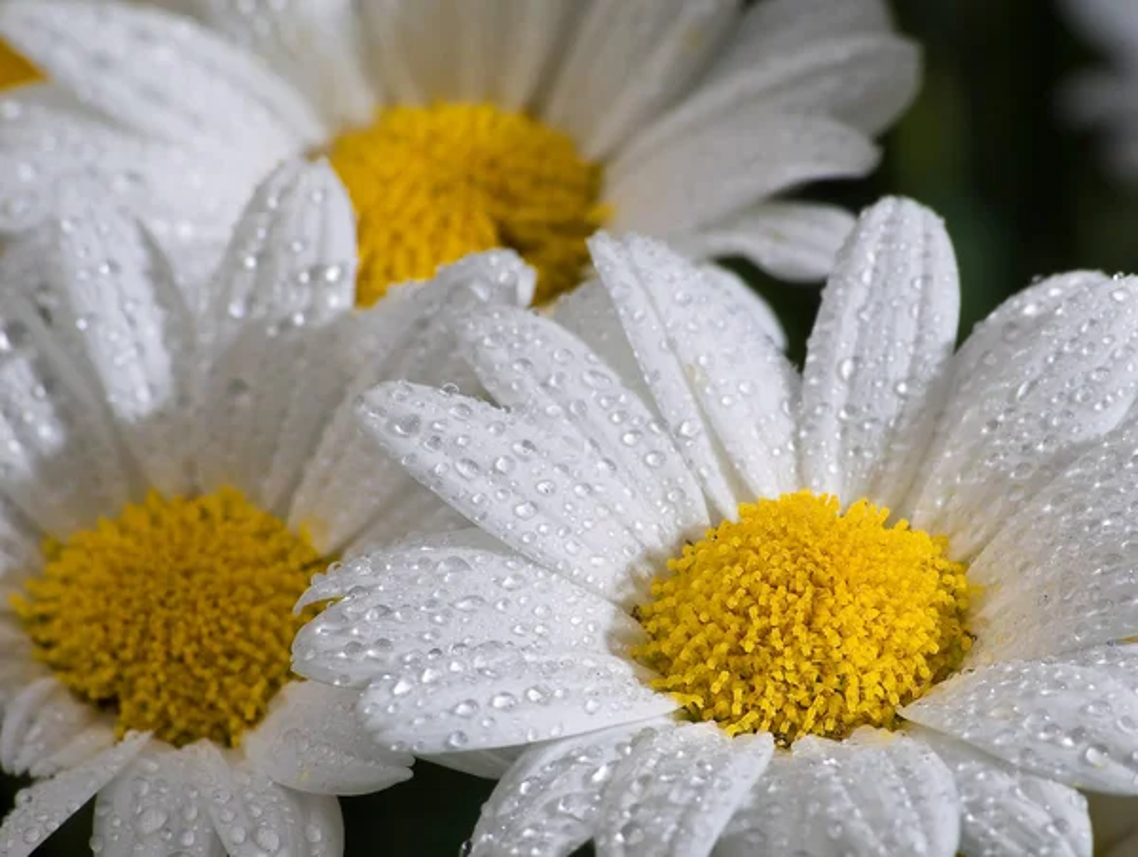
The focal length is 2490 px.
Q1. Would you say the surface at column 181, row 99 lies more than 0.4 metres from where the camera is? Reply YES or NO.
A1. NO

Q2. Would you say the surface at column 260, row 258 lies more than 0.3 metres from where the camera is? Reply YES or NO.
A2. NO

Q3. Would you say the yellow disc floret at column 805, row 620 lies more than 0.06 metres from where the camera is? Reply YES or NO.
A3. YES

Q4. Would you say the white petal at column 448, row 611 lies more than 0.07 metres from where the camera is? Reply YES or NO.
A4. YES

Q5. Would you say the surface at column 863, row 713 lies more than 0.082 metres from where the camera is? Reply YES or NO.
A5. YES

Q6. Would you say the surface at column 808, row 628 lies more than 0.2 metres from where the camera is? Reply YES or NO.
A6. NO

